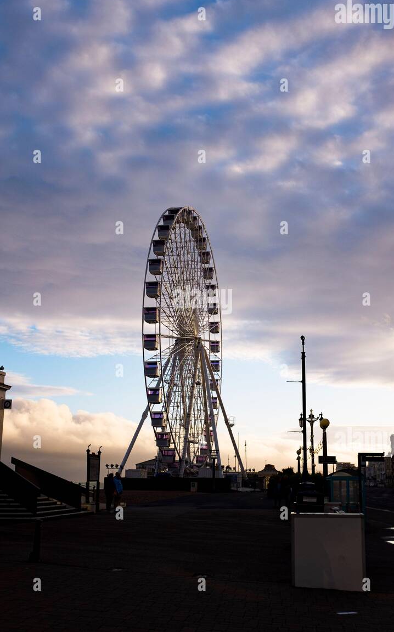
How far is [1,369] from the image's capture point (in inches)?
1216

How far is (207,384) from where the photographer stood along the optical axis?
59444mm

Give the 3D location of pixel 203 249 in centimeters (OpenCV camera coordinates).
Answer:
(62, -595, 5924)

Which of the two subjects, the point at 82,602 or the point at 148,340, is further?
the point at 148,340

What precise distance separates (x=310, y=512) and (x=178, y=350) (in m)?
43.5

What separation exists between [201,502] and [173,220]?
2287 centimetres

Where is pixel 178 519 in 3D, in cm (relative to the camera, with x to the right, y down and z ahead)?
(-76, 816, 2624)

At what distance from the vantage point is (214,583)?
11.3 meters

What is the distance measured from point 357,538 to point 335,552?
1.59 feet

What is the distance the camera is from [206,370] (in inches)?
2307

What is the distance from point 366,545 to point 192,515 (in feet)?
38.0

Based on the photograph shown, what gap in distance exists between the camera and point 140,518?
26.4 meters

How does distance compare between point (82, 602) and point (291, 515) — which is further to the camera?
point (291, 515)

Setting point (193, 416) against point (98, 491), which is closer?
point (98, 491)

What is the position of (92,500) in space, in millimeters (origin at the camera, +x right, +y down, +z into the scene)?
(-4962, 8735, 31141)

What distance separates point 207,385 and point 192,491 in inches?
576

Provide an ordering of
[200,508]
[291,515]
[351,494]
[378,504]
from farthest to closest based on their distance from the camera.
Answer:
[378,504] > [200,508] > [351,494] > [291,515]

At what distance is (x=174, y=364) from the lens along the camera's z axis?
56590mm

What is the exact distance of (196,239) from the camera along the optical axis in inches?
2329

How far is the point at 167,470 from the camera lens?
75225mm

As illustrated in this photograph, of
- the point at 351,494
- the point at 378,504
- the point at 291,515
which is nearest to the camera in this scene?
the point at 291,515

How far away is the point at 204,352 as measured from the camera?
5886cm

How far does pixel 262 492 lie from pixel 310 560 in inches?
2636
